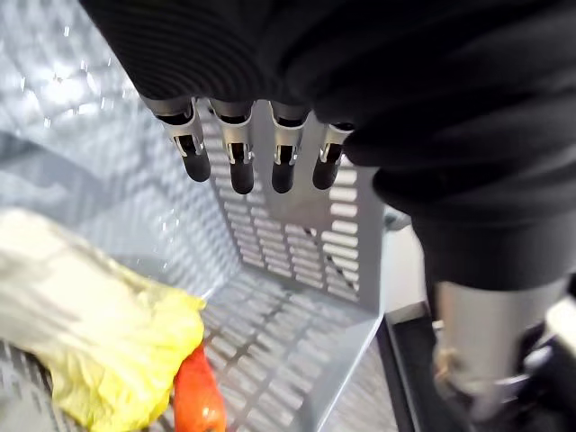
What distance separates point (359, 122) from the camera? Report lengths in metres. Approx. 0.061m
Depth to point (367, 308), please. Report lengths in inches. Approx. 11.6in
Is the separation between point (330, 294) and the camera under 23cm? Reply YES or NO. NO
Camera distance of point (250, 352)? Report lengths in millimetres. Approx. 283mm
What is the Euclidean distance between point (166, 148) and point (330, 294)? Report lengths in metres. Approx. 0.241m
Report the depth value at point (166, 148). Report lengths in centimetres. Approx. 28.4cm
